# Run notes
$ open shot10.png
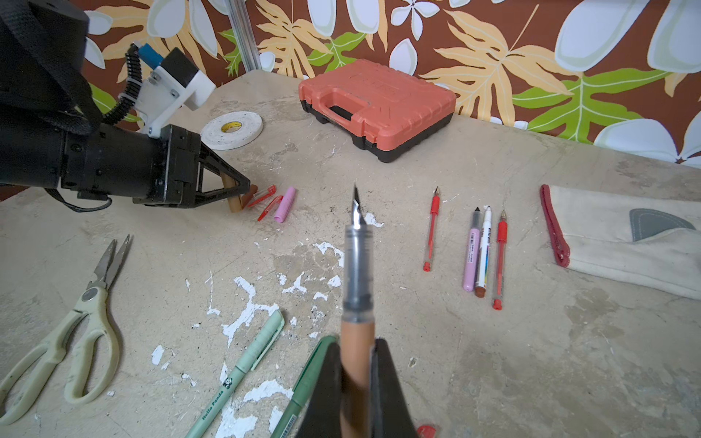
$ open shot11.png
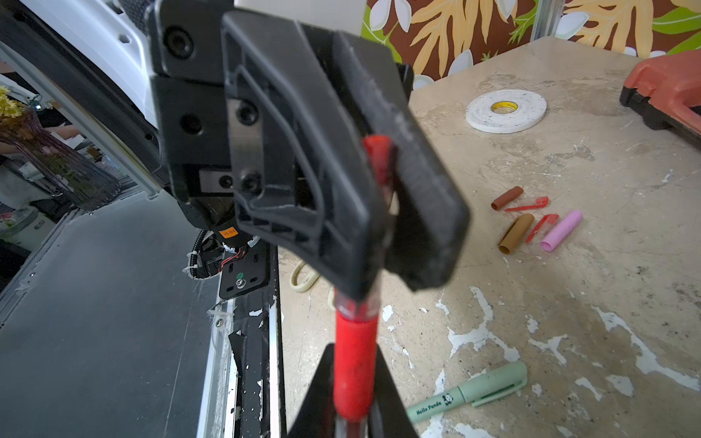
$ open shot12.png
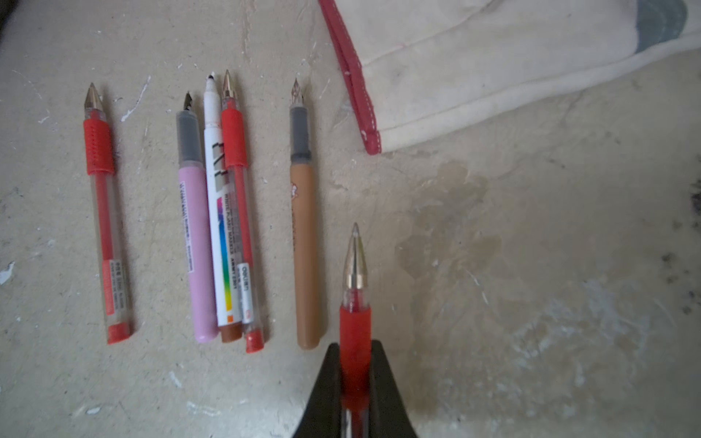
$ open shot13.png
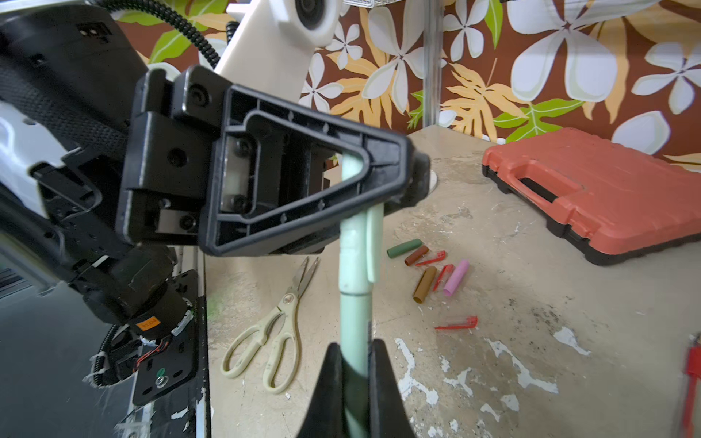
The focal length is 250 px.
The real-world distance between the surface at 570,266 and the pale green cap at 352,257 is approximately 38.8 cm.
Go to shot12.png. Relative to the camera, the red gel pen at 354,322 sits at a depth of 7.7 cm.
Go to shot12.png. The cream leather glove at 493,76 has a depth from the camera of 11.4 cm.
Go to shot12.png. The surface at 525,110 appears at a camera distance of 12.4 cm.
